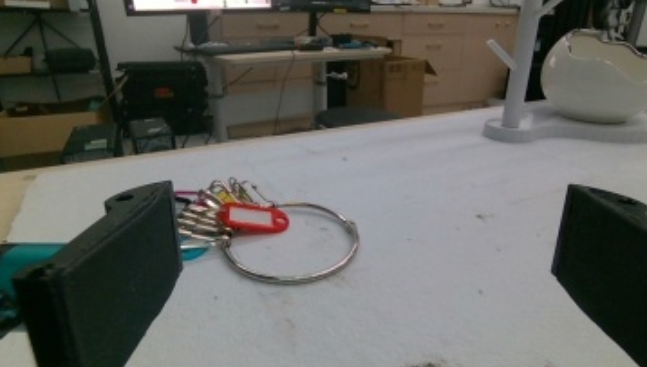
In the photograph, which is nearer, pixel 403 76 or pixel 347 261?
pixel 347 261

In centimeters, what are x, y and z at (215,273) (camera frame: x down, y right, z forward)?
(5.1, -6.0, 22.1)

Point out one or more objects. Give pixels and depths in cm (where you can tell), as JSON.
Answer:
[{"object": "red tag", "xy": [253, 219], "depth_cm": 26.1}, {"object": "ring", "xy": [293, 243]}]

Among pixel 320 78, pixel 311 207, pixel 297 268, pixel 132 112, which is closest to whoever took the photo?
pixel 297 268

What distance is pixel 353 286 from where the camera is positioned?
211mm

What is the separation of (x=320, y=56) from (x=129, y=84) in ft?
4.489

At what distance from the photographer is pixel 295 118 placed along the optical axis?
84.30 inches

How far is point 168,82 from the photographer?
93.66 inches

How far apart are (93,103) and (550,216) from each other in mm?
2613

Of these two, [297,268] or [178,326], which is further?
[297,268]

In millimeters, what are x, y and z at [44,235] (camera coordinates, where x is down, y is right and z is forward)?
(35, -185, 260)

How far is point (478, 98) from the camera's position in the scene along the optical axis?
3.121 m

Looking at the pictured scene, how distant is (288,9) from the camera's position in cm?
178.2

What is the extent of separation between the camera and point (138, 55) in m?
2.740

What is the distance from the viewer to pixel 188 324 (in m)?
0.185

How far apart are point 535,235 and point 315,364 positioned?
0.586 ft

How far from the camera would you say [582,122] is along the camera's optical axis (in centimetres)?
48.8

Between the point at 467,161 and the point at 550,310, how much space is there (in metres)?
0.219
